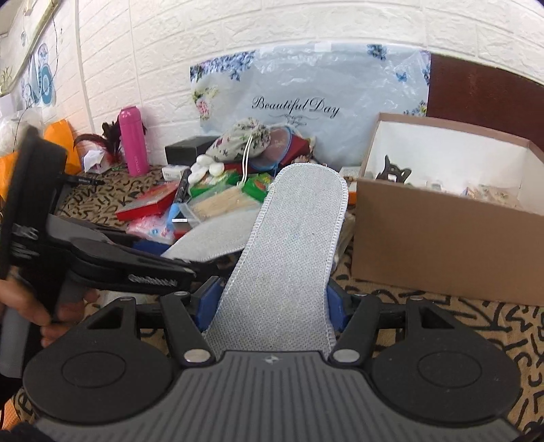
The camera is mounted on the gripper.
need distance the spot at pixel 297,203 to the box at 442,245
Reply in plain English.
As the crow flies, the spot at pixel 297,203 to the box at 442,245 is 0.138 m.
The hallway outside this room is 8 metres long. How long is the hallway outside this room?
The hallway outside is 8 metres long.
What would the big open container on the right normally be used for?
Storing or shipping things
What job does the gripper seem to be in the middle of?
Picking up or moving packaged items
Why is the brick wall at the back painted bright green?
It isn't green; it's white.
